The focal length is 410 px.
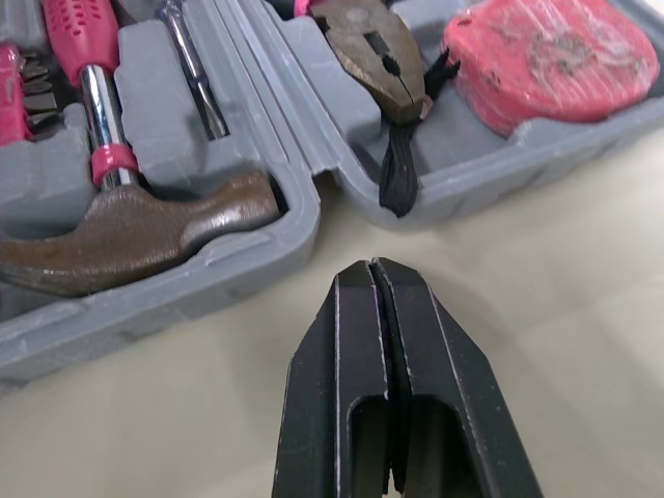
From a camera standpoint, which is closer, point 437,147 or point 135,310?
point 135,310

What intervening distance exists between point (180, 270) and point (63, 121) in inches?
2.92

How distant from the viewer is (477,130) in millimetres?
128

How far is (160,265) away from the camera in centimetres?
9.4

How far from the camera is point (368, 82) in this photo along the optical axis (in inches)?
4.74

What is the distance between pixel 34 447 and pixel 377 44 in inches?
5.66

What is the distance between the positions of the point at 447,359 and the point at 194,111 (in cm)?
9.9

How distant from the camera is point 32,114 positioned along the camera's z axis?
0.12 metres

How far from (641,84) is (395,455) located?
12.4cm

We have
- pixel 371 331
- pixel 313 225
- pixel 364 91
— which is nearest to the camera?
pixel 371 331

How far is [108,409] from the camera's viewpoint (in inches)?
3.81

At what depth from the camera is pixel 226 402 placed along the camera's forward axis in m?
0.10

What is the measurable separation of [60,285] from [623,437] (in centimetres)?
13.7

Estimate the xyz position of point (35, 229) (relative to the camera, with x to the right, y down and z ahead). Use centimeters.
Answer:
(-7.8, -0.5, 10.7)

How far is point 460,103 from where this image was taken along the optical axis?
5.27 inches

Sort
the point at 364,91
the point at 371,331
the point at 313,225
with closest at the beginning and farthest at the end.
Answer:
the point at 371,331 < the point at 313,225 < the point at 364,91

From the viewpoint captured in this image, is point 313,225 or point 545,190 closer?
point 313,225

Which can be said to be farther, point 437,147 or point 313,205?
point 437,147

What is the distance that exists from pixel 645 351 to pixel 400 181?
3.14 inches

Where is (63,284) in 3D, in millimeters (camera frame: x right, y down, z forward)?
(-62, 9, 93)

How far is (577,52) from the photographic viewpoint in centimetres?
12.1

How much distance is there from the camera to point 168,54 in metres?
0.13

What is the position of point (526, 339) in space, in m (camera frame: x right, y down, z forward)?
(0.051, 0.024, 0.107)
